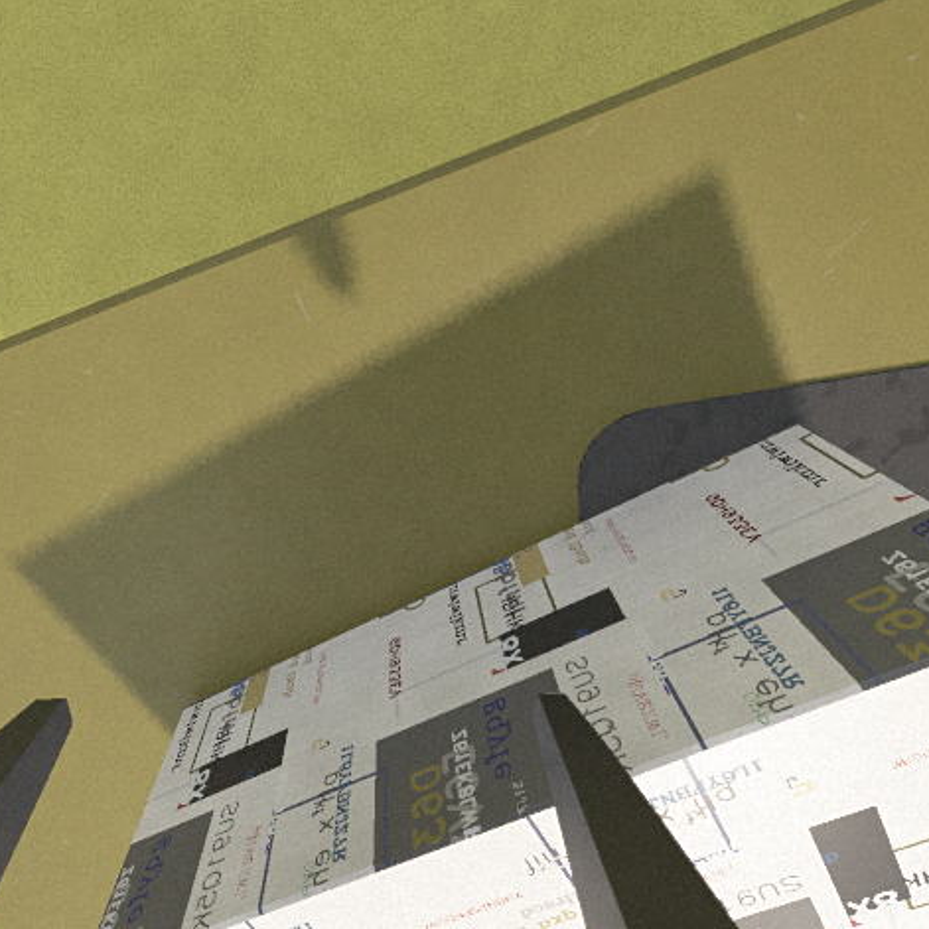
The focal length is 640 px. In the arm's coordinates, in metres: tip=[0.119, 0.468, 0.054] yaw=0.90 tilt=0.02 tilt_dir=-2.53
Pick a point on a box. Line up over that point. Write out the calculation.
Box: pixel (705, 667)
Where the gripper would land: (337, 498)
Offset right in the picture ≈ 0.058 m
Offset up in the picture ≈ -0.002 m
Picture right, in the arm's axes = (cos(yaw), sin(yaw)) = (cos(0.90), sin(0.90)) = (0.622, 0.783)
Picture up, in the arm's axes = (-sin(yaw), cos(yaw)) = (-0.783, 0.622)
Move = offset right × picture right + offset up × picture up = 0.058 × (0.622, 0.783) + (-0.002) × (-0.783, 0.622) = (0.038, 0.044) m
Goal = tip + move = (0.119, 0.468) + (0.038, 0.044) = (0.157, 0.512) m
Distance to move = √(0.038² + 0.044²) = 0.058 m
Lined up before moving (within 0.02 m)? 0.058 ≥ 0.02, so no
